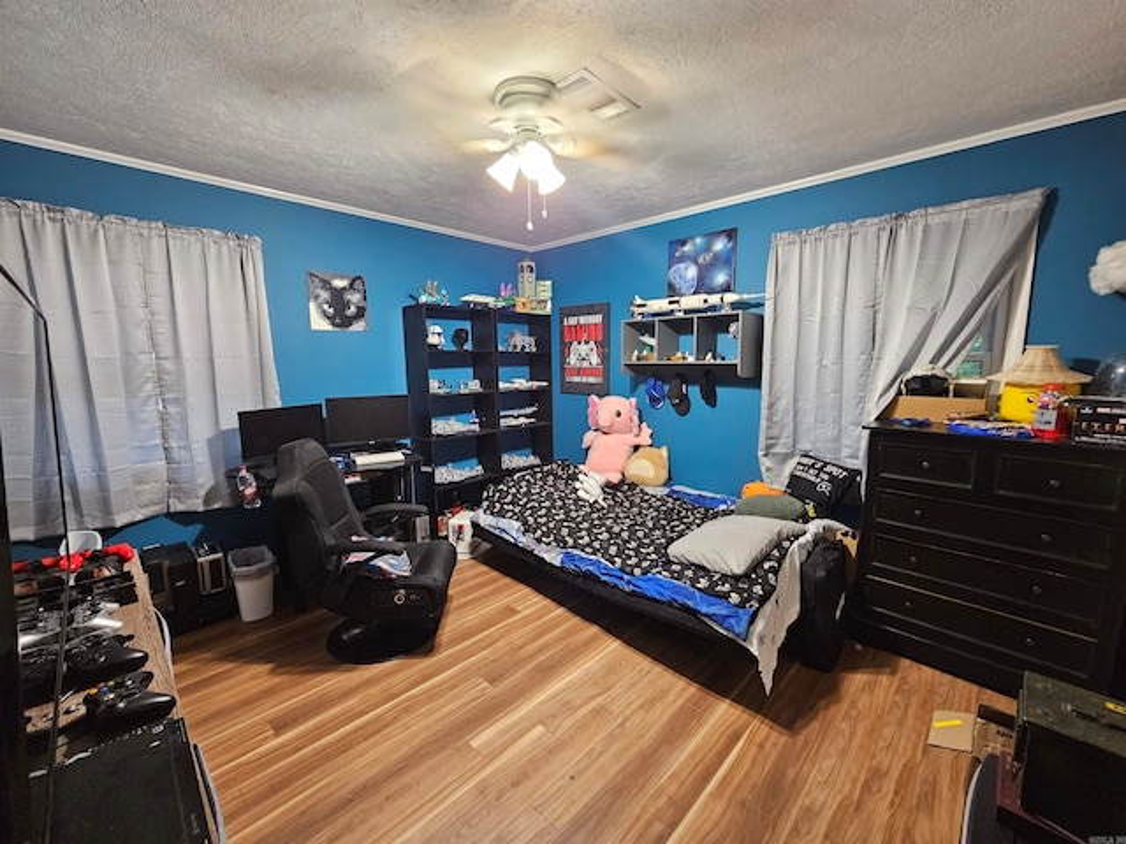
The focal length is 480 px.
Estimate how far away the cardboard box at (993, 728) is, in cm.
137.6
